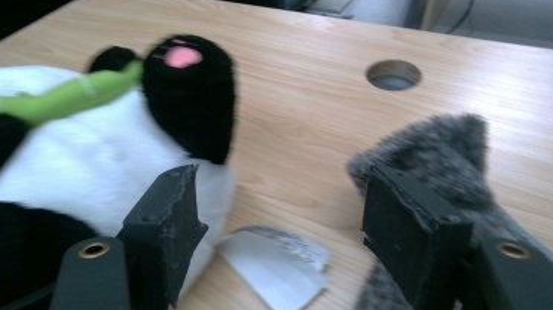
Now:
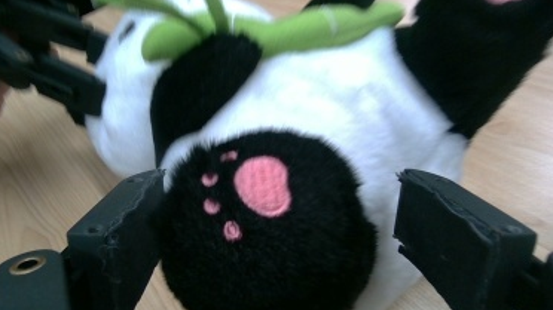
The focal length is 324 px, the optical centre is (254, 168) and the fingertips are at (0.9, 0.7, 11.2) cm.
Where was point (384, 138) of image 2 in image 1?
[118, 178]
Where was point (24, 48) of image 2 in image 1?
out of view
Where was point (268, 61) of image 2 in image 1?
[34, 130]
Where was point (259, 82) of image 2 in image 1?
[25, 151]
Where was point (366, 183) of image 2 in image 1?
[100, 216]
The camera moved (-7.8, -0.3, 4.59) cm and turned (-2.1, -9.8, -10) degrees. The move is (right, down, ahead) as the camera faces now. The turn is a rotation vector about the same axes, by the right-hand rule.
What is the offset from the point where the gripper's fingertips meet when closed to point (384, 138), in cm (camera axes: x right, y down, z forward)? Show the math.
Match in image 1: (118, 178)
Lens distortion: small
With the camera's turn undone = (118, 178) rotated by (2.1, 9.8, 10) degrees = (180, 148)
Parallax in x = 180 − 384 = -204 px
Pixels from centre = 180 − 254 = -74 px
Depth = (focal length × move right − pixels from centre × move ahead) / parallax = (324 × (-7.8) − (-74) × 4.59) / (-204) = (-2527.2 − (-339.66)) / (-204) = -2187.54 / (-204) = 10.7 cm
Right of the camera = (x − centre x) × depth / focal length = (384 − 254) × 10.7 / 324 = 4.3 cm
Down from the camera = (y − centre y) × depth / focal length = (138 − 168) × 10.7 / 324 = -1.0 cm
From the fingertips = (right, down, depth) − fingertips = (4.3, -1.0, 10.7) − (0.9, 0.7, 11.2) = (3.4, -1.7, -0.5) cm
Is that point where the fingertips would close? maybe
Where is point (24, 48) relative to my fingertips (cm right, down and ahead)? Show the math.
Match in image 1: out of view, so can't triangulate
Estimated depth ≈ 22.0 cm
Right of the camera ≈ -15.8 cm
Down from the camera ≈ -8.3 cm
From the fingertips = (right, down, depth) − fingertips = (-15.8, -8.3, 22.0) − (0.9, 0.7, 11.2) = (-16.7, -9.0, 10.8) cm
Is that point where the fingertips would close? no
